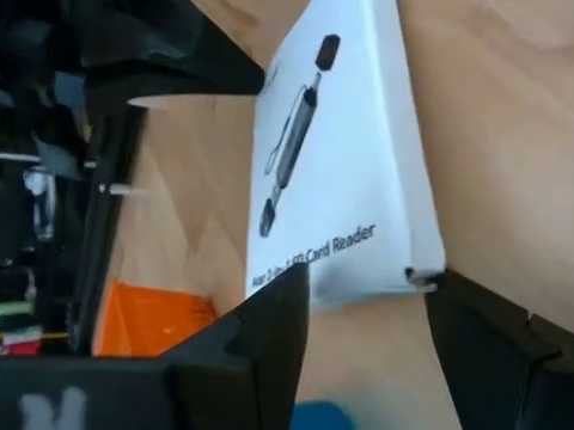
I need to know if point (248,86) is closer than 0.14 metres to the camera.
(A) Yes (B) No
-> B
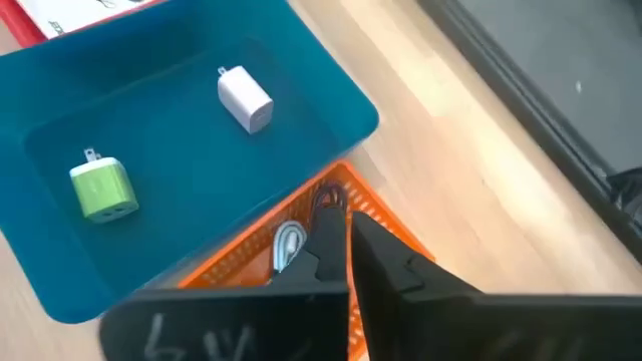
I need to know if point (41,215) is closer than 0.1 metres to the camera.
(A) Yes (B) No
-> B
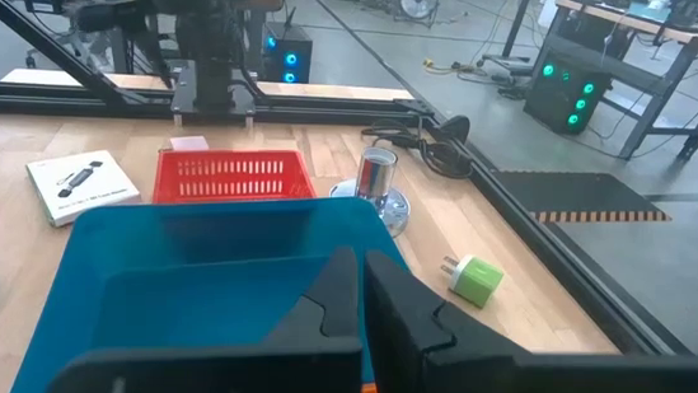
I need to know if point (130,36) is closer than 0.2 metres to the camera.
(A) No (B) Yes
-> A
